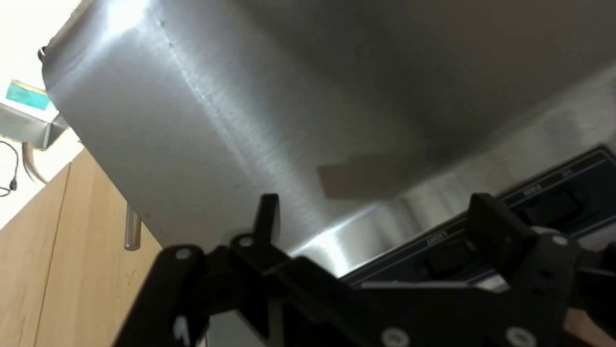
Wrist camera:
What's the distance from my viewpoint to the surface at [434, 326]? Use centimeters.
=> 8 centimeters
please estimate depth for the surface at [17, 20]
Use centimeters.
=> 99 centimeters
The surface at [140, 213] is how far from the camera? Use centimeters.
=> 20 centimeters
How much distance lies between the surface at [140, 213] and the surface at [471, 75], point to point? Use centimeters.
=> 18 centimeters
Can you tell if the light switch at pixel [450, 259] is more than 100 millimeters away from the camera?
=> Yes
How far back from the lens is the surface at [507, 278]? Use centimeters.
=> 13 centimeters
